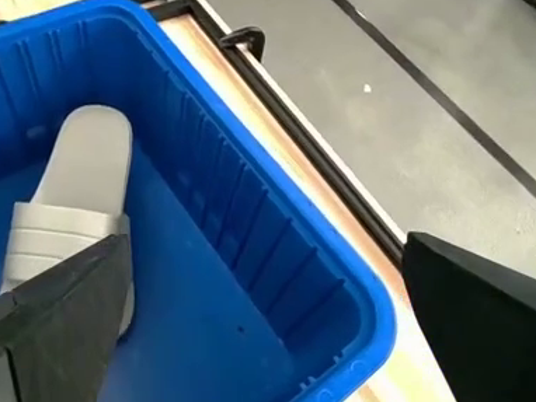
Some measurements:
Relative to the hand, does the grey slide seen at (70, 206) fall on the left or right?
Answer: Left.
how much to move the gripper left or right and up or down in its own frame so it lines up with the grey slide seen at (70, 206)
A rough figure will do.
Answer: 7 inches to the left / 6 inches down.
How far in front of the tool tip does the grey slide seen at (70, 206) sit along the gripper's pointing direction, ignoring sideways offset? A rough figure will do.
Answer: 13 inches.
